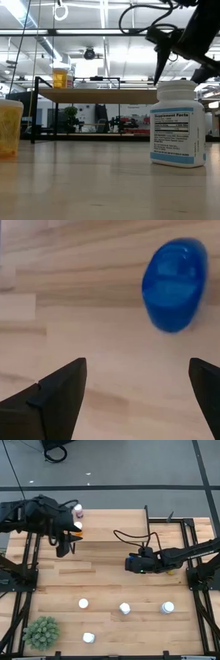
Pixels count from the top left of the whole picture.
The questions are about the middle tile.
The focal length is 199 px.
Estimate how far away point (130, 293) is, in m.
0.239
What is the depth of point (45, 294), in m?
0.300
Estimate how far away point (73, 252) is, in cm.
27.7
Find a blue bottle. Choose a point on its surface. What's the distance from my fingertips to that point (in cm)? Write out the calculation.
Where the fingertips would meet: at (140, 364), depth ≈ 10.9 cm
Blue bottle: at (174, 284), depth ≈ 12.7 cm
Forward = object depth - fingertip depth = 12.7 - 10.9 = 1.8 cm
Right of the fingertips ≈ 2.3 cm
Down from the fingertips ≈ -4.9 cm
Straight-line distance = √(forward² + right² + down²) = √(1.8² + 2.3² + (-4.9)²) = 5.7 cm
